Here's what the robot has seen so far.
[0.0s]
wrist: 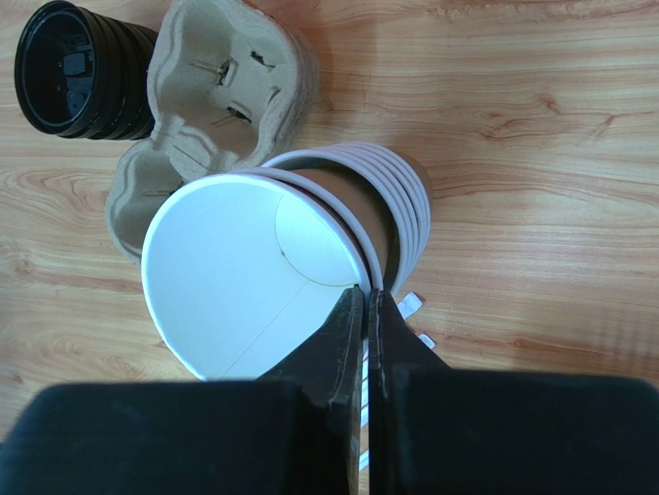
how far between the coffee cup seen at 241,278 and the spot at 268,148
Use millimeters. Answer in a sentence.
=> It's about 127 millimetres.
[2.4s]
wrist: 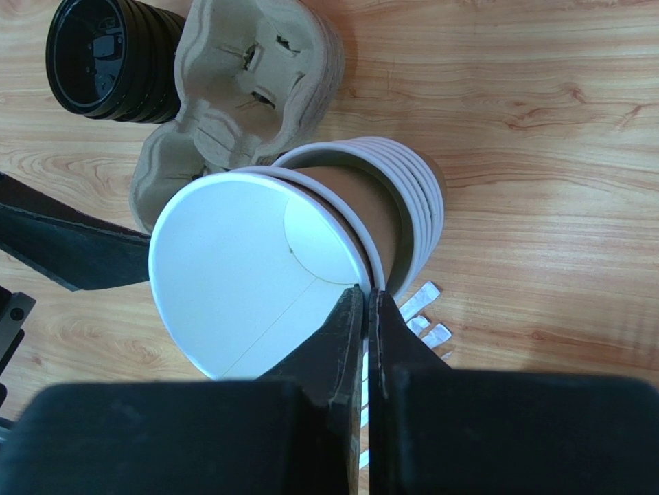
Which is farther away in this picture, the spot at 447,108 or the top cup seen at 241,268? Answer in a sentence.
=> The spot at 447,108 is the farther one.
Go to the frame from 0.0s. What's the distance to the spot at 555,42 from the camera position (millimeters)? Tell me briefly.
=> Close to 278 millimetres.
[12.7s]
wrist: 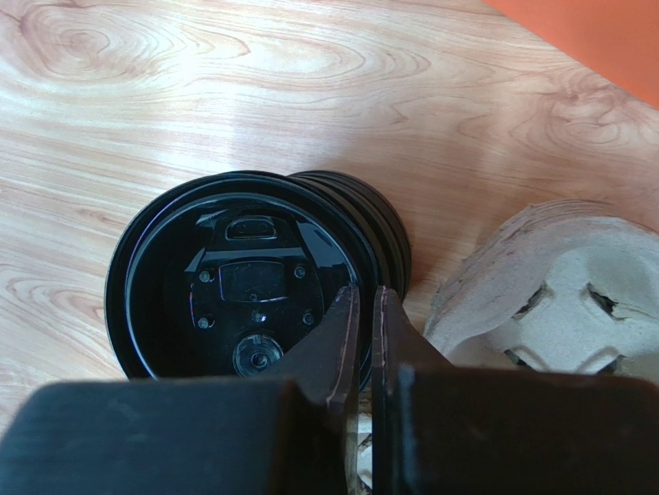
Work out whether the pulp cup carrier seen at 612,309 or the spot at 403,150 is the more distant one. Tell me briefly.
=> The spot at 403,150.
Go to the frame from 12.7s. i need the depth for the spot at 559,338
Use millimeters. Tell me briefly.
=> Somewhere near 184 millimetres.
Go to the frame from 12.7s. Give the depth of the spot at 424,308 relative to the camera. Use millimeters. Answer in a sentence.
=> It's about 236 millimetres away.
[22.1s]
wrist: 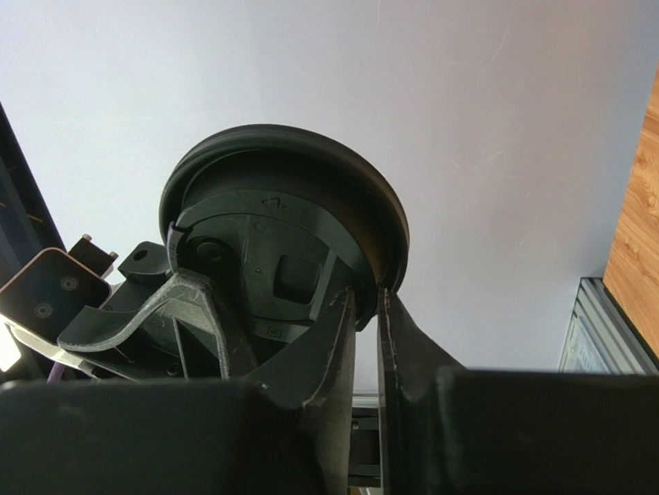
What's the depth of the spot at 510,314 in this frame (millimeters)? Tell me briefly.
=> Somewhere near 792 millimetres.
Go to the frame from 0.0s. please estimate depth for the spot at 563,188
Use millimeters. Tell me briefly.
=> Approximately 300 millimetres.
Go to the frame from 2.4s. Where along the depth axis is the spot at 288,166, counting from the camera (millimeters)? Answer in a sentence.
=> The depth is 197 millimetres.
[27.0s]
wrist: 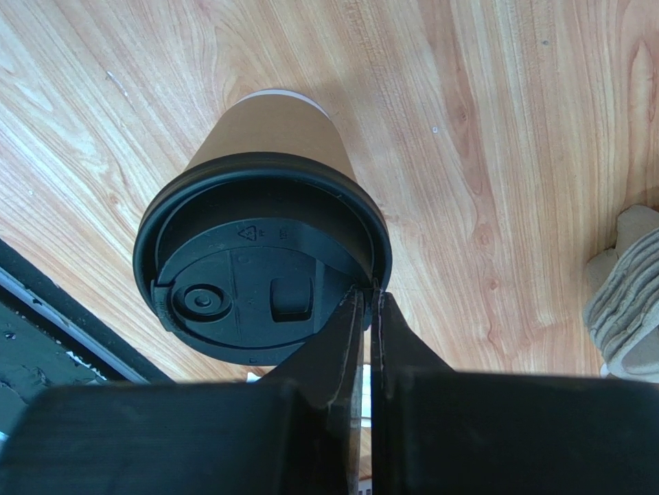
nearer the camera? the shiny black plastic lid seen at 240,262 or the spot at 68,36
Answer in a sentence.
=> The shiny black plastic lid seen at 240,262 is closest.
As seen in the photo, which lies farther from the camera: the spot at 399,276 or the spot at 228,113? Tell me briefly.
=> The spot at 399,276, by depth.
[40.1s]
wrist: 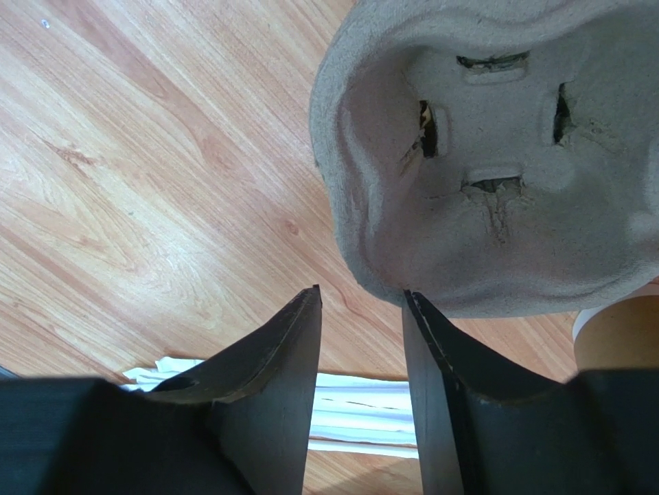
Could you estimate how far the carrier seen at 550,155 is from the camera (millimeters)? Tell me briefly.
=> Approximately 153 millimetres.
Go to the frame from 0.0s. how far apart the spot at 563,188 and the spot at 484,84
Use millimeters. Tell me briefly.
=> 92 millimetres or so.
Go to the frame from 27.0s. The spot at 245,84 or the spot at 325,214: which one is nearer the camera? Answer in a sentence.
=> The nearer one is the spot at 325,214.
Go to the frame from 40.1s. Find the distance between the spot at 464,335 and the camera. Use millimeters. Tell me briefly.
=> 97 millimetres, roughly.
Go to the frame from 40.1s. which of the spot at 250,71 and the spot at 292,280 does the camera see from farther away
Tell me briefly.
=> The spot at 292,280, I'd say.
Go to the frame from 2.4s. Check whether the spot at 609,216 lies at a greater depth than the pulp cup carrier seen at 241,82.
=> No.
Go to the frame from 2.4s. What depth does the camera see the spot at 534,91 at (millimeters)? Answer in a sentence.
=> The depth is 296 millimetres.
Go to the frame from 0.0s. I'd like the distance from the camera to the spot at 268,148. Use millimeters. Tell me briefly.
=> Looks like 296 millimetres.
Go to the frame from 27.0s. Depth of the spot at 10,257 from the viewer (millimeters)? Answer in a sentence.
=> It's about 282 millimetres away.
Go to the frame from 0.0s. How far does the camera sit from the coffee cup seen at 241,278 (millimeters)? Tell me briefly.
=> About 196 millimetres from the camera.
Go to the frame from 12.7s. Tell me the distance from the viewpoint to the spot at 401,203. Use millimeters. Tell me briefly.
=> Depth: 226 millimetres.
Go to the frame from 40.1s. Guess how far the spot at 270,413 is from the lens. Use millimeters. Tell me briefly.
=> 73 millimetres or so.
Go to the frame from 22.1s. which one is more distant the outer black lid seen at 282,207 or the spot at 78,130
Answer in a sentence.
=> The spot at 78,130 lies farther out.
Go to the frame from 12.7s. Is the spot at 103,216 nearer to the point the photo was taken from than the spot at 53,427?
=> No.
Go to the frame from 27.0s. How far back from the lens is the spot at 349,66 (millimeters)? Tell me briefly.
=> Looks like 208 millimetres.
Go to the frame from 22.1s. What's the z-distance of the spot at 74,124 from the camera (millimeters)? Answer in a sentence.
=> It's about 721 millimetres away.
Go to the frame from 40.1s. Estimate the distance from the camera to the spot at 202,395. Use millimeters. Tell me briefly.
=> About 66 millimetres from the camera.
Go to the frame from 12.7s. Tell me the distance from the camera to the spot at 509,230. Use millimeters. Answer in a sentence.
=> The spot at 509,230 sits about 159 millimetres away.
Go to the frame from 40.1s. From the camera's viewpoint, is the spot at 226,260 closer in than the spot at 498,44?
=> No.
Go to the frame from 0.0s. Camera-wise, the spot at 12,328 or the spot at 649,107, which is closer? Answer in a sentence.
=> That would be the spot at 649,107.
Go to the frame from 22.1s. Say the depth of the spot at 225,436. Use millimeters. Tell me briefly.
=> Around 32 millimetres.
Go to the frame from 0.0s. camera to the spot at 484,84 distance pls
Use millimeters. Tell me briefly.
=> Estimated at 302 millimetres.
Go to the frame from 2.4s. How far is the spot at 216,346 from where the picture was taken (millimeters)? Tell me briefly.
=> Roughly 182 millimetres.
